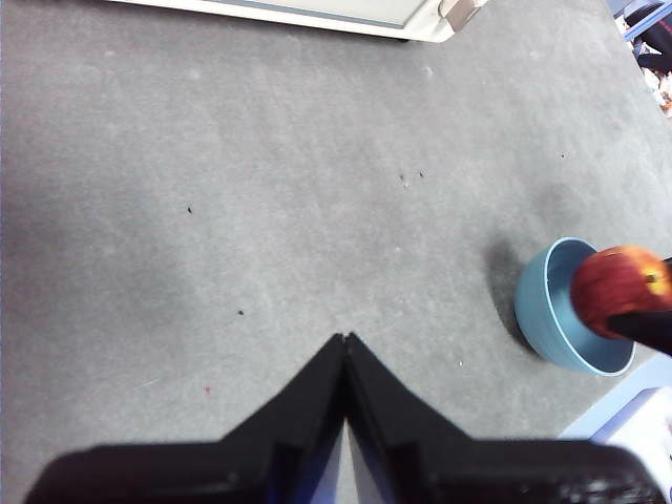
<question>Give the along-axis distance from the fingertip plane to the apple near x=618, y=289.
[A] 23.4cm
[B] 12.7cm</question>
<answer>[A]</answer>
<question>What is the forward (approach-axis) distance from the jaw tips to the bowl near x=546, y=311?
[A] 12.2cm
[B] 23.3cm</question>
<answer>[B]</answer>
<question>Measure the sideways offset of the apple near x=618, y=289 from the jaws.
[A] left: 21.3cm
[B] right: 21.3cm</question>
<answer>[B]</answer>
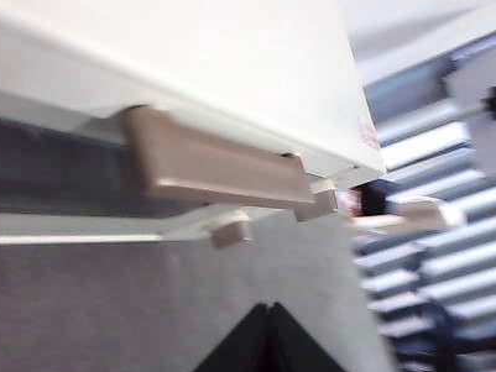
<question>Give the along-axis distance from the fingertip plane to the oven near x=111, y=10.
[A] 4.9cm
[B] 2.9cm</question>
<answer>[A]</answer>
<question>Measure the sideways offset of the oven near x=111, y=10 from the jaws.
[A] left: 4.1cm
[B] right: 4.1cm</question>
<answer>[A]</answer>
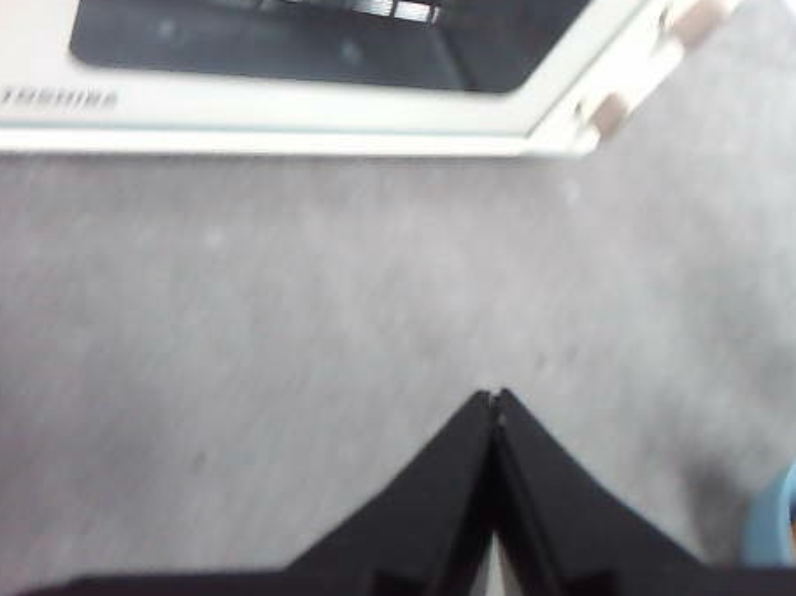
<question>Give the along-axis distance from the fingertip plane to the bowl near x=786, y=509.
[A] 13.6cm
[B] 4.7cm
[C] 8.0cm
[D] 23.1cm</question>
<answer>[D]</answer>
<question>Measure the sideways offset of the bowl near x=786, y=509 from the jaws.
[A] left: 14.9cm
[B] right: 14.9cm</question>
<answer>[B]</answer>
